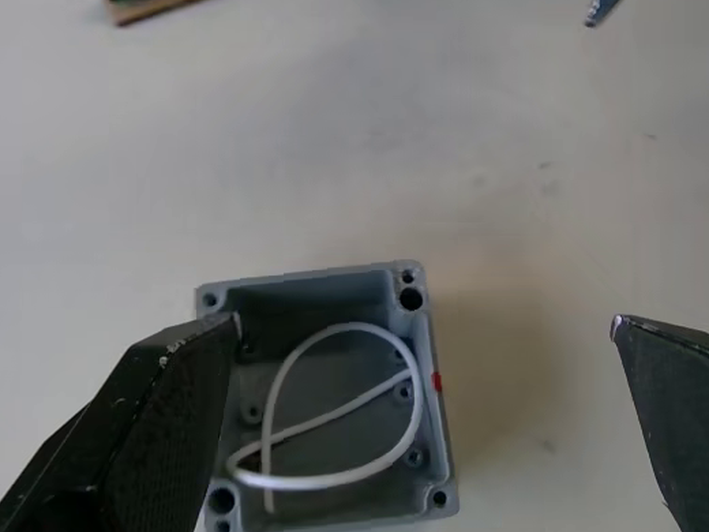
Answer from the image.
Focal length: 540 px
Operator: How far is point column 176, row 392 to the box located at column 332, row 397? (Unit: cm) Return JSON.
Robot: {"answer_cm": 10.5}
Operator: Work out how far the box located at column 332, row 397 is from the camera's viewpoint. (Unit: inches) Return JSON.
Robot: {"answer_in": 6.8}
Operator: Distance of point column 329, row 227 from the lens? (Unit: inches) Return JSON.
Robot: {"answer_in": 8.5}
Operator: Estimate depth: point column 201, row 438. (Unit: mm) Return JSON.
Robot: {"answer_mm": 82}
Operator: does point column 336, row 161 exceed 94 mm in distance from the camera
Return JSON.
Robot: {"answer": true}
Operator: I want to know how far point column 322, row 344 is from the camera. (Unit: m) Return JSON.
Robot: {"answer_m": 0.181}
